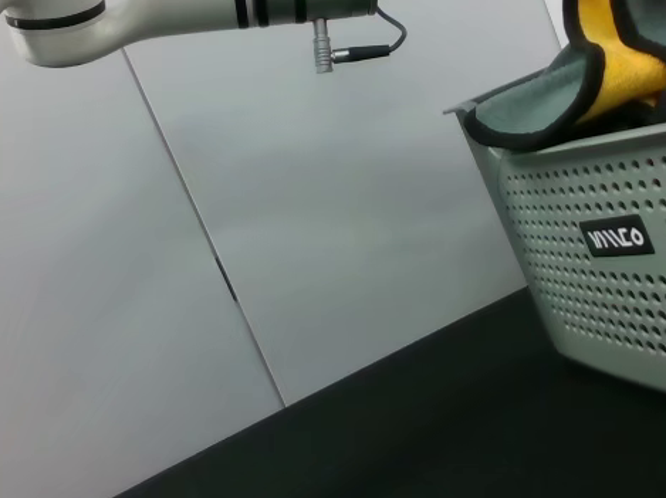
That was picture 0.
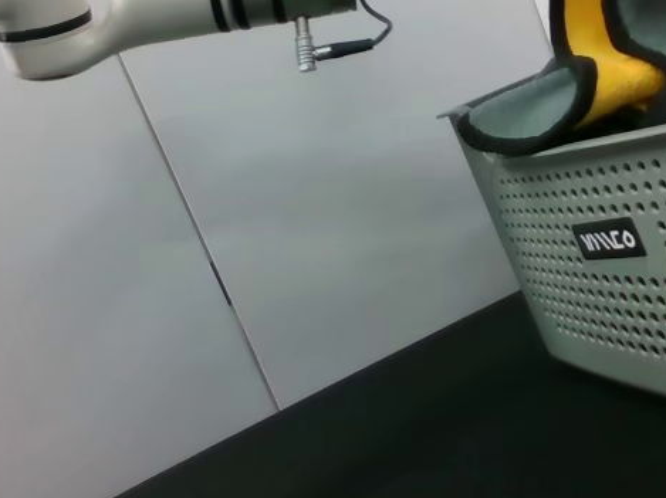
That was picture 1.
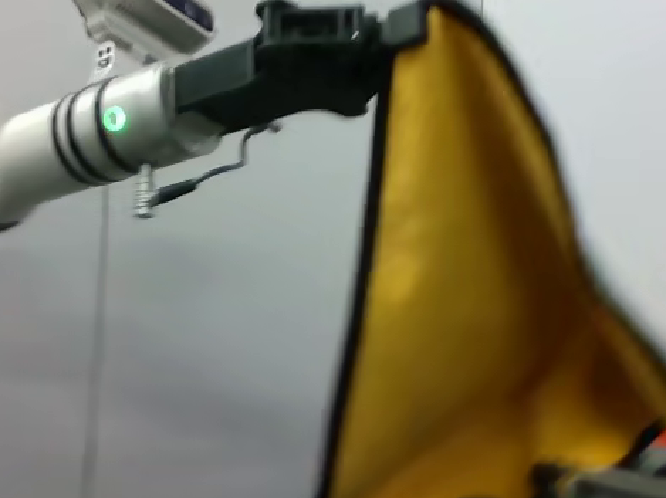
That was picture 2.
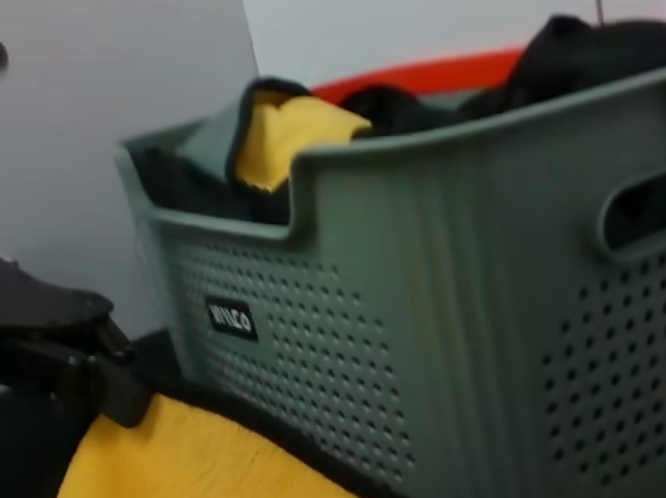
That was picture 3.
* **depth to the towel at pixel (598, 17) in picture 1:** 49 centimeters
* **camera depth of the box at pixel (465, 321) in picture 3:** 33 centimeters
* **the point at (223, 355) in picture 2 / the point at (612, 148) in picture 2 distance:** 42 centimeters
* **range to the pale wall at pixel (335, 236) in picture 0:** 80 centimeters
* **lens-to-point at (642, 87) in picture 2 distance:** 79 centimeters
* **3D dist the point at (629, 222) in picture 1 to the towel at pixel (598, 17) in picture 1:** 12 centimeters
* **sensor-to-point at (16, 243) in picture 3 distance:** 75 centimeters
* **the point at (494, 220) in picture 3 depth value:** 31 centimeters
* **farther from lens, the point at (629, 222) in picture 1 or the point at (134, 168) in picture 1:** the point at (134, 168) in picture 1
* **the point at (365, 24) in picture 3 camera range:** 72 centimeters
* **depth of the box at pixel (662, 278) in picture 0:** 46 centimeters
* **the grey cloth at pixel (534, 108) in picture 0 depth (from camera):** 50 centimeters
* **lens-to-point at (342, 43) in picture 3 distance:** 75 centimeters
